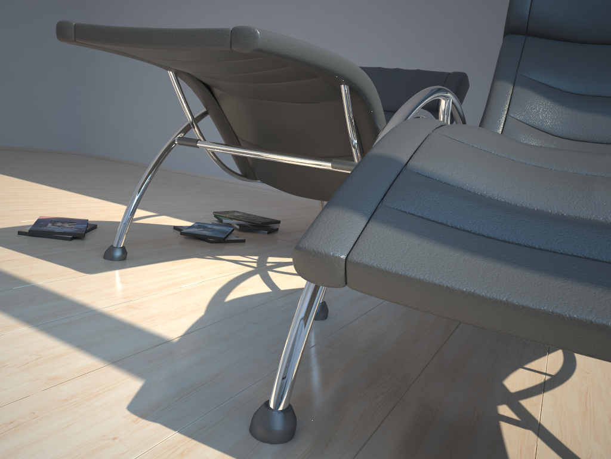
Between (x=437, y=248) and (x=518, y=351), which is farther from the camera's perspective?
(x=518, y=351)

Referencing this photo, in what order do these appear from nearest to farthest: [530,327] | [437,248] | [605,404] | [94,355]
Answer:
[530,327], [437,248], [94,355], [605,404]

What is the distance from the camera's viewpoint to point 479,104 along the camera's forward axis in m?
4.33

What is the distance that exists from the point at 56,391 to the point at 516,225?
2.52ft

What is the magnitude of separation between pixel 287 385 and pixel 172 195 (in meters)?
3.06

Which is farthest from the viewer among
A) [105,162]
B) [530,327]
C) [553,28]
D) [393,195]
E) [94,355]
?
[105,162]

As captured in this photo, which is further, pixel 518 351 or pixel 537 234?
pixel 518 351

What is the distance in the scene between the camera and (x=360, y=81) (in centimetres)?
153

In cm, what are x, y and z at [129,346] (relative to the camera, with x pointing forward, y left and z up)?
(110, 37, -24)

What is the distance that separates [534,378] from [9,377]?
1105mm

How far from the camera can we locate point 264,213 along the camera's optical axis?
349 cm

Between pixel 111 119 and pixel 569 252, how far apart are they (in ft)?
20.4

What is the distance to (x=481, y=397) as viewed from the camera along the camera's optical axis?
110 cm

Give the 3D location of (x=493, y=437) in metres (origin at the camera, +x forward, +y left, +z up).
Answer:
(0.94, -0.33, -0.37)

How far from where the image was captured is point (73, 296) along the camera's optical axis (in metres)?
1.36

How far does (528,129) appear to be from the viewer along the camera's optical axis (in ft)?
5.61

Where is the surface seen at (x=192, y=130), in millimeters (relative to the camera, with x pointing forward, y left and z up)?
(5637, 1204, 1052)

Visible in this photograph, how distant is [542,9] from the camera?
192 cm

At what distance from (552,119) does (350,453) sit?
4.45 feet

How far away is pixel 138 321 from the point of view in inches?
49.3

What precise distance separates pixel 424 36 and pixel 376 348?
12.5 ft

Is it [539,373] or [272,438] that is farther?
[539,373]

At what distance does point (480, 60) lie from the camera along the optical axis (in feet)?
14.1
